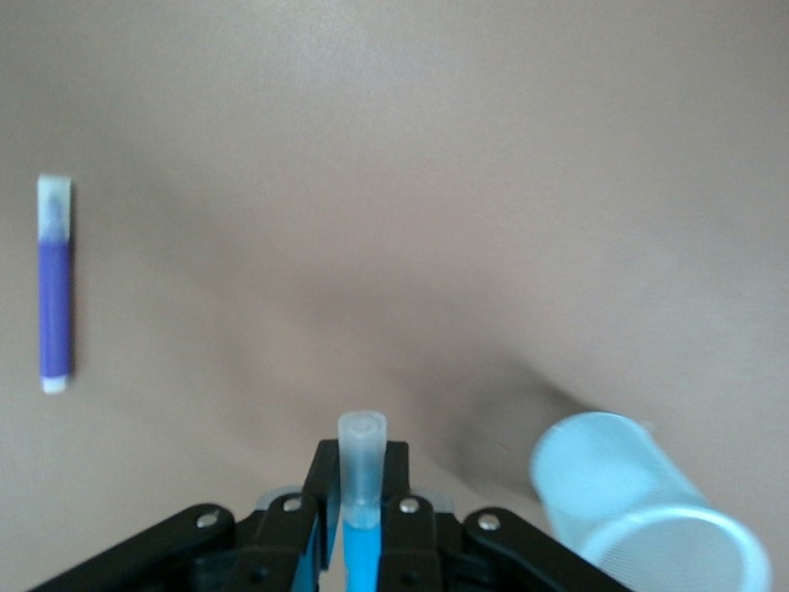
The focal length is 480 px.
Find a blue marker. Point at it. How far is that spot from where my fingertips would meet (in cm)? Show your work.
Where the fingertips would meet: pixel (366, 471), depth ≈ 16.4 cm
Blue marker: pixel (53, 188), depth ≈ 27.3 cm
Ahead = object depth − fingertip depth = 27.3 − 16.4 = 10.9 cm
Right of the fingertips ≈ -18.8 cm
Down from the fingertips ≈ -12.3 cm
Distance = √(ahead² + right² + down²) = √(10.9² + (-18.8)² + (-12.3)²) = 25.0 cm
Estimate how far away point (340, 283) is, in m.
0.292
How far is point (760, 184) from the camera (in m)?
0.272
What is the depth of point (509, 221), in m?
0.280
